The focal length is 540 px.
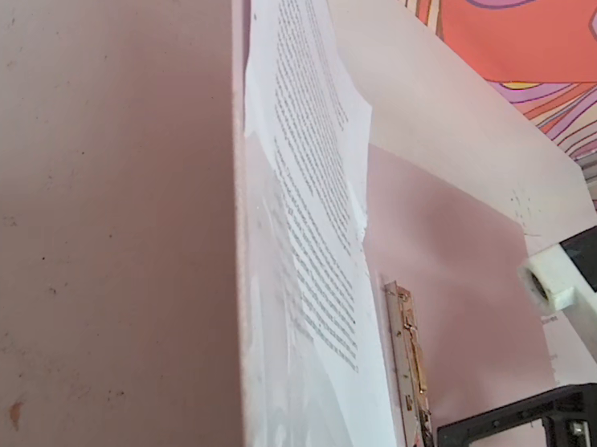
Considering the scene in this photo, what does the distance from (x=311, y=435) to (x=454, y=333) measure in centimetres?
29.5

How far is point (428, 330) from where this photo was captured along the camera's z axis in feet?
1.268

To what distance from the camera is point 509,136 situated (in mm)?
671

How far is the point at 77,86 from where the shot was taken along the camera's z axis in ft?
0.761

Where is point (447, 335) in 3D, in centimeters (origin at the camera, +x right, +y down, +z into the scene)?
(10.3, 7.3, 40.3)

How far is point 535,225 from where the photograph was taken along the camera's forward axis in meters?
0.632

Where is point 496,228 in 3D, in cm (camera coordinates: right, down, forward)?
(18.6, 0.2, 54.2)

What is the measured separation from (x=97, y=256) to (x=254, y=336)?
0.438 ft

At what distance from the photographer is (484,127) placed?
2.046 feet

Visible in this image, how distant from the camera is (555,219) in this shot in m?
0.694

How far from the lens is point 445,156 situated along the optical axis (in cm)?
51.3

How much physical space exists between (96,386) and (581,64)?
0.739m

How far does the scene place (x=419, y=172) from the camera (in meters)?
0.464

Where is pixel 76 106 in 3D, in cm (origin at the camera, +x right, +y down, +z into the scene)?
(-10.0, -4.9, 22.9)

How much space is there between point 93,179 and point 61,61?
0.178ft

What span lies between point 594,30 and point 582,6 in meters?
0.048

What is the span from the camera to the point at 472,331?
1.420 ft
